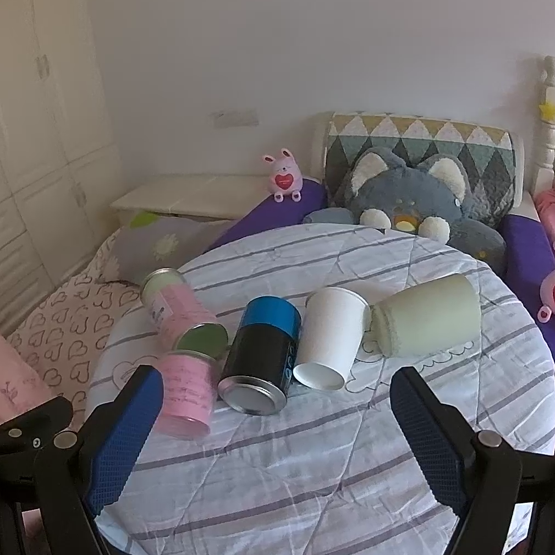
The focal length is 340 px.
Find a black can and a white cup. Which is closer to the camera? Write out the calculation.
Black can: at (258, 372), depth ≈ 28.7 cm
White cup: at (337, 313), depth ≈ 33.0 cm
Comparison: 28.7 < 33.0
Answer: black can
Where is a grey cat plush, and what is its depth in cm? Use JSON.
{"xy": [429, 201], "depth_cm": 89.2}
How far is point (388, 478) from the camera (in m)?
0.237
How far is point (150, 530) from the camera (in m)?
0.222
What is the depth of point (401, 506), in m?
0.213
